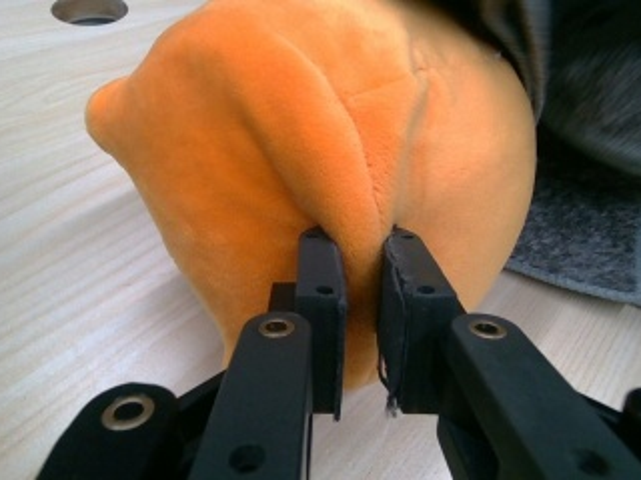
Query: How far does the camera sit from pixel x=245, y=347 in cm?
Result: roughly 6.6 cm
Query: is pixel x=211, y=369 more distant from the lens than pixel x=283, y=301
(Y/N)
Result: Y
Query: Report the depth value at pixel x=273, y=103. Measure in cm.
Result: roughly 8.9 cm
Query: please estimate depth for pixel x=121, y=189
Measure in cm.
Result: roughly 20.3 cm
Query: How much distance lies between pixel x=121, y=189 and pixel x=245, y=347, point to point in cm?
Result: roughly 16.5 cm
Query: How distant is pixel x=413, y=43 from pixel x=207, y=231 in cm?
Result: roughly 6.4 cm
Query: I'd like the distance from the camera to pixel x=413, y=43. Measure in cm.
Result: roughly 9.7 cm
